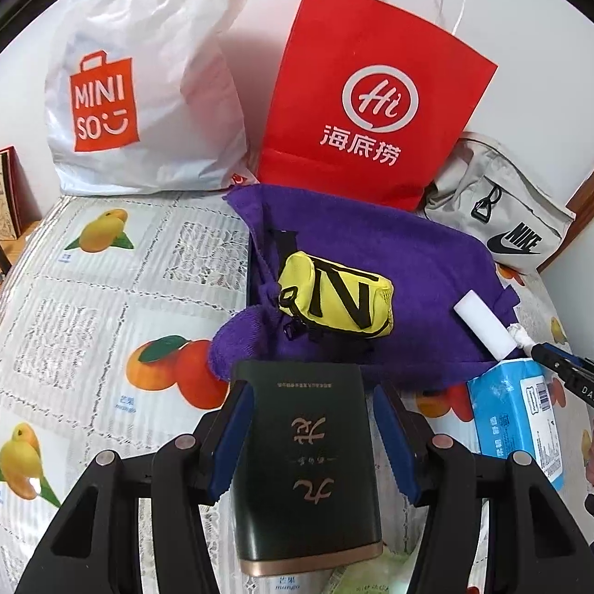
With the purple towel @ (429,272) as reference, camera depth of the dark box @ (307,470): closer.
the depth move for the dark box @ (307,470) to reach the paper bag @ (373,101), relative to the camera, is farther
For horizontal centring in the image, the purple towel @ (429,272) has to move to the left.
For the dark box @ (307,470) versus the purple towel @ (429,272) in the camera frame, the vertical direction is down.
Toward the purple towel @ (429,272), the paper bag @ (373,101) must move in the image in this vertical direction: down.
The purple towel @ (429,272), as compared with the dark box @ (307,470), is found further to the right in the image.
